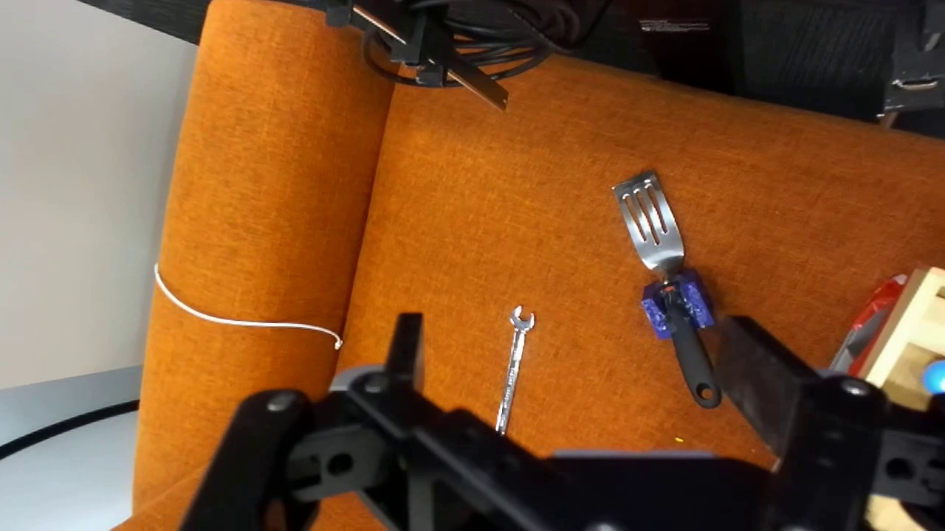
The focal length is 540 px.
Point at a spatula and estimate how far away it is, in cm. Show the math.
Position in the image: (647, 216)
Opposite edges: (634, 178), (718, 403)
Apparent size = √((718 - 634)² + (403 - 178)²) = 240 px
Actual size ≈ 21.9 cm
Distance from the camera = focal length · actual size / apparent size = 540 · 21.9 / 240 = 49.3 cm
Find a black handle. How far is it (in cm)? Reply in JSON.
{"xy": [690, 351], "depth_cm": 45.9}
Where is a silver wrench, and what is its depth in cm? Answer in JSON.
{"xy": [523, 325], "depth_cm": 59.0}
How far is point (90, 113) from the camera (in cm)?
65.2
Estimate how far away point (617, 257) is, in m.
0.54
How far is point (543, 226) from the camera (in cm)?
57.5
